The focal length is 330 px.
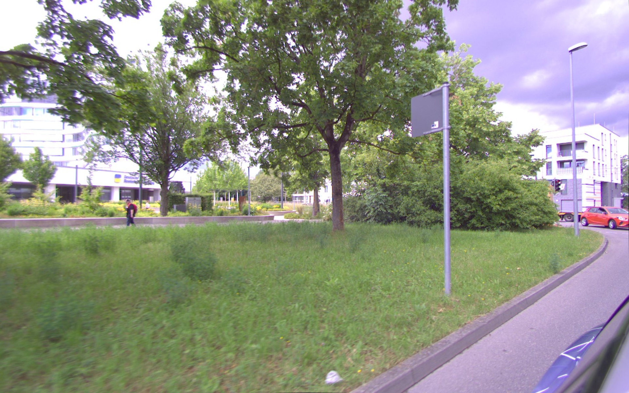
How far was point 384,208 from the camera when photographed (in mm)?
18298

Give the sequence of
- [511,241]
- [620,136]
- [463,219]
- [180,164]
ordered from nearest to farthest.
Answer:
[511,241] → [463,219] → [180,164] → [620,136]

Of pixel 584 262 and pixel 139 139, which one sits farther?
pixel 139 139

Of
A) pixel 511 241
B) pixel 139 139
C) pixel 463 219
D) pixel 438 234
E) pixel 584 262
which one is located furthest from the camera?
pixel 139 139

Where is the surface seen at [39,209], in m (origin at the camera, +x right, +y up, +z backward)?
(-15.18, -0.91, -18.20)

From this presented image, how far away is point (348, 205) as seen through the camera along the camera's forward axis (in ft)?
74.9

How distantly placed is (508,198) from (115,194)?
2251 inches

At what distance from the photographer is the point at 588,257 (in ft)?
26.4

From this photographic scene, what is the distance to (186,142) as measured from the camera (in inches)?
476

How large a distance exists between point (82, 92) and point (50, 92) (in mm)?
438

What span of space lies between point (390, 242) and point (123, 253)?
6.75 meters

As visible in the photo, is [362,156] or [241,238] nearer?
[241,238]

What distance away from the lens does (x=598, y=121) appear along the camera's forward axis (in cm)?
5972

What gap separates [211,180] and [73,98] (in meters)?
38.8

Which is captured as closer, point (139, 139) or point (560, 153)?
point (139, 139)

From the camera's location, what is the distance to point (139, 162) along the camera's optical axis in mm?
20522

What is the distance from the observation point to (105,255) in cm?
744

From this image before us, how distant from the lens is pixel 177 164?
72.5ft

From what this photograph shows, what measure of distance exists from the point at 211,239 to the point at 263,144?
644 cm

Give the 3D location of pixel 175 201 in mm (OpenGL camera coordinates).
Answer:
(-10227, -642, -24583)

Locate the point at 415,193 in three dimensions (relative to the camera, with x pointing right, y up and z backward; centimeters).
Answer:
(584, -2, -1800)

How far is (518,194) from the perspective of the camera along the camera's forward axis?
14.8 metres

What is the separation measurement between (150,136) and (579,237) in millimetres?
23408
